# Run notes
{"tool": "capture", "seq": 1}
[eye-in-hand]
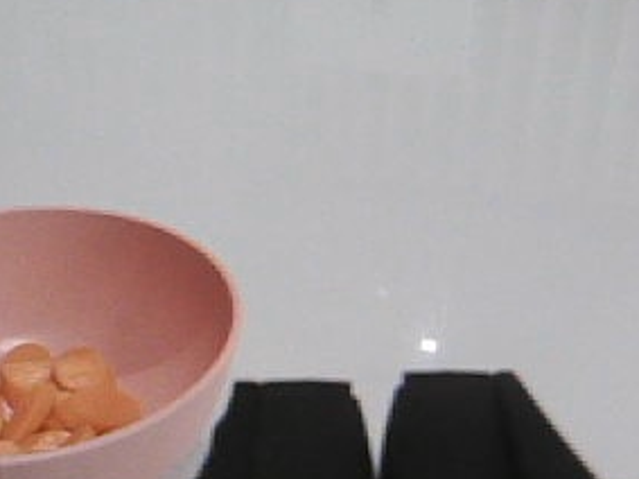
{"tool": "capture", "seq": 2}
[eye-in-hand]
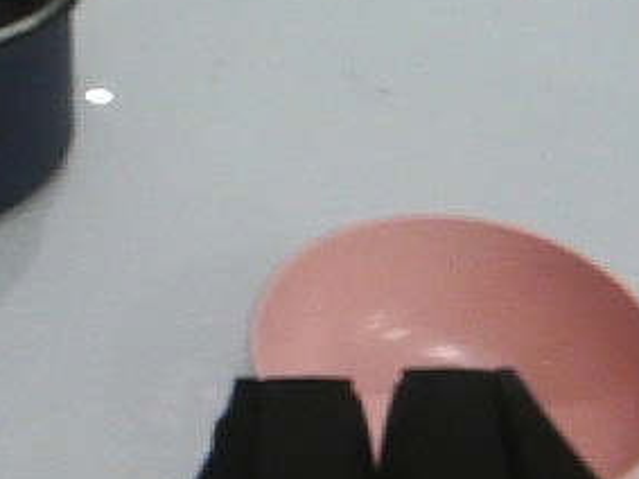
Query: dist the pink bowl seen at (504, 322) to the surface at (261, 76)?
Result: 24.3 centimetres.
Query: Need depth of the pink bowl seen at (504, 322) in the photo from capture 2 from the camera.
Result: 41.0 centimetres.
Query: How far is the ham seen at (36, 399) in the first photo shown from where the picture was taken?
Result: 38.7 centimetres.
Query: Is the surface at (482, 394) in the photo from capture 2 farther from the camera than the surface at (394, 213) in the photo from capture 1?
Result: Nope.
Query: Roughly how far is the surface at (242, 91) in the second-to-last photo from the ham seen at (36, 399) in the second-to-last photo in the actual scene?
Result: 30.7 centimetres.
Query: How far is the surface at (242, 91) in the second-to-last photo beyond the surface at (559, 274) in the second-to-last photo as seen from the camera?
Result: 15.6 centimetres.
